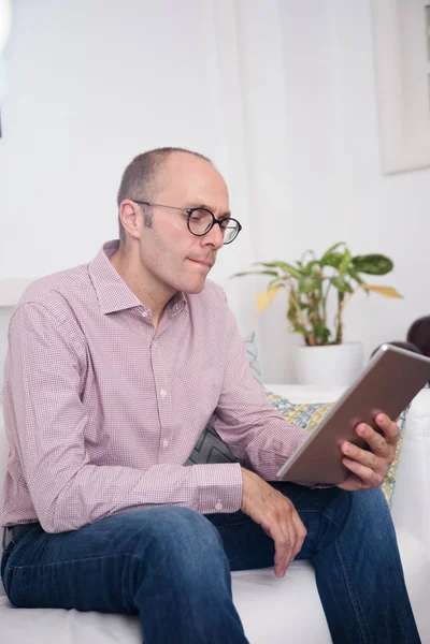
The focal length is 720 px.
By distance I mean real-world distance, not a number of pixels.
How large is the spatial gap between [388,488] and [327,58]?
234cm

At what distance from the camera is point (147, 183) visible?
149 centimetres

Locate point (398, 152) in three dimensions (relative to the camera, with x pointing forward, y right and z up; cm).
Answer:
(318, 81, 75)

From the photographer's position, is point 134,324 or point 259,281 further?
point 259,281

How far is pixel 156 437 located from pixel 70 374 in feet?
0.79

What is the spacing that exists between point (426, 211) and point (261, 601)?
227 cm

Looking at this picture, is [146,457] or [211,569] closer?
[211,569]

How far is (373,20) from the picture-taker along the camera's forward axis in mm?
3189

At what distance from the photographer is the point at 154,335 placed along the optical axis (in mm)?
1463

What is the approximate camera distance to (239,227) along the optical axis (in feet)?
5.09

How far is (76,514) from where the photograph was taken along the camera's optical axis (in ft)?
3.83

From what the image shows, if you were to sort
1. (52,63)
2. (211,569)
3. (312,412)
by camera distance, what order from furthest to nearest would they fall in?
(52,63)
(312,412)
(211,569)

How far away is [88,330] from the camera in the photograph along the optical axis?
4.39 ft

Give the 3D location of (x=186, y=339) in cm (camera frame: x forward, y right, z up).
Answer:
(154, -6, -4)

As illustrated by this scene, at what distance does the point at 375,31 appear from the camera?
318 cm

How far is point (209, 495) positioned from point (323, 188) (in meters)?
2.37

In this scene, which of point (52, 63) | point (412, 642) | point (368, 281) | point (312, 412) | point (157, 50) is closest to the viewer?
point (412, 642)

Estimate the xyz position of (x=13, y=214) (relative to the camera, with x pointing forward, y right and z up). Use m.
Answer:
(2.20, -0.62, 0.33)

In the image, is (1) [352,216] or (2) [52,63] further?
(1) [352,216]

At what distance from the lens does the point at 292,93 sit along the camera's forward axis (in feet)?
10.7

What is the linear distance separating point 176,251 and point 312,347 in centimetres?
153

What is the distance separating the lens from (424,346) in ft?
9.15

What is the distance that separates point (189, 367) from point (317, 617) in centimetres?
54
